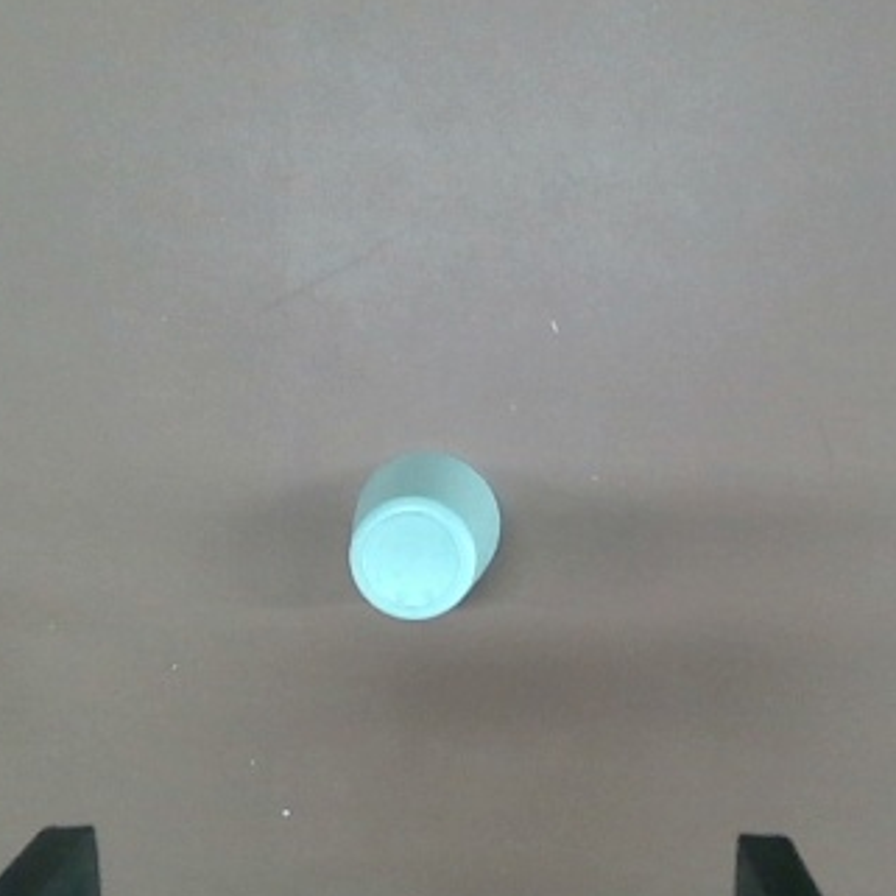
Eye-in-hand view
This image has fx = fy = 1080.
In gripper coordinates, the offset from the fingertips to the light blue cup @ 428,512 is 0.018 m to the left, 0.004 m up and 0.311 m forward.
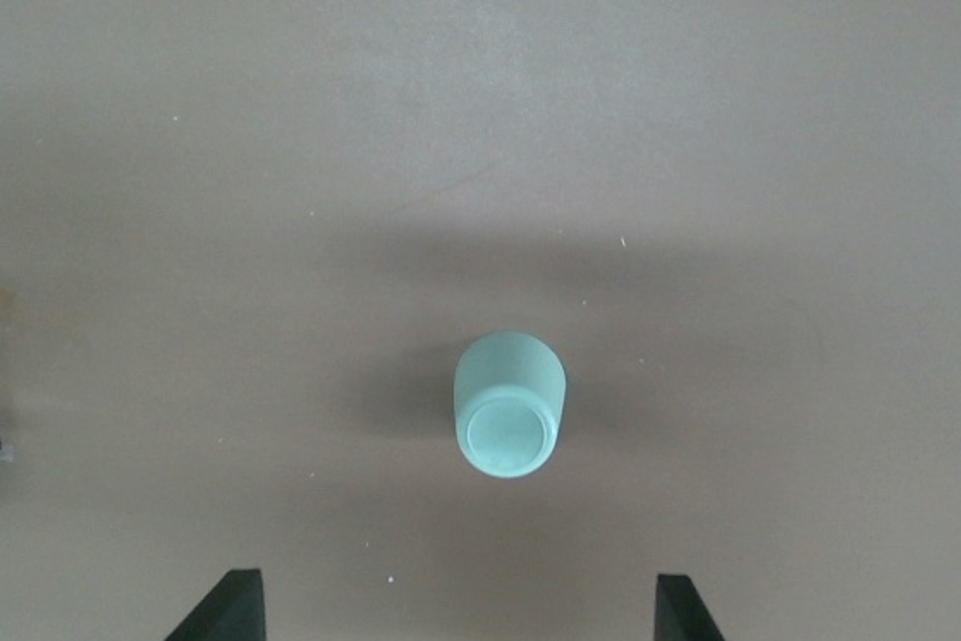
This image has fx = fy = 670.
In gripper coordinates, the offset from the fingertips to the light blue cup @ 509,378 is 0.012 m to the right, 0.017 m up and 0.217 m forward.
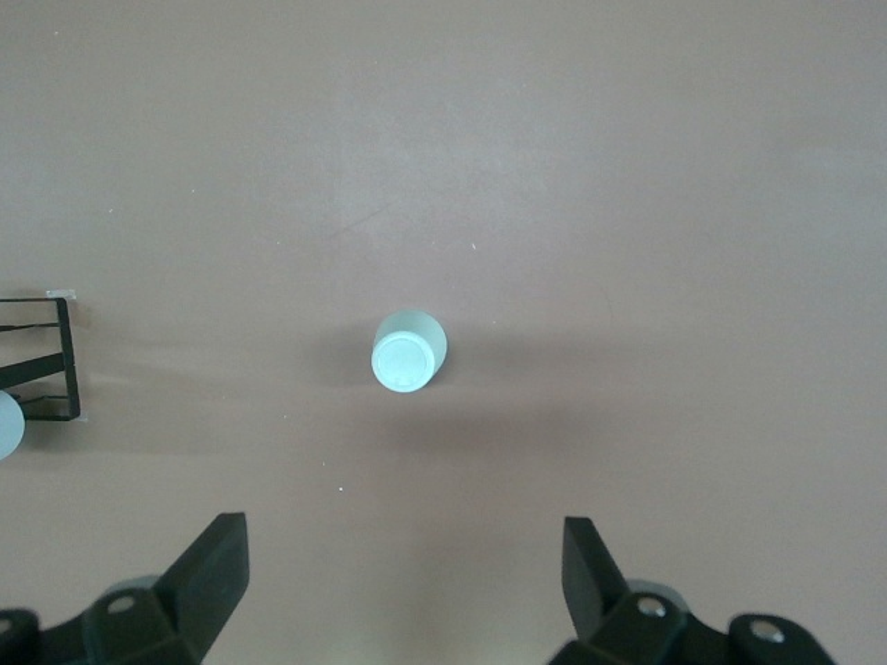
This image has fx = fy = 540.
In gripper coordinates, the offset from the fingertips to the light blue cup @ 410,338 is 0.018 m to the left, 0.020 m up and 0.312 m forward.
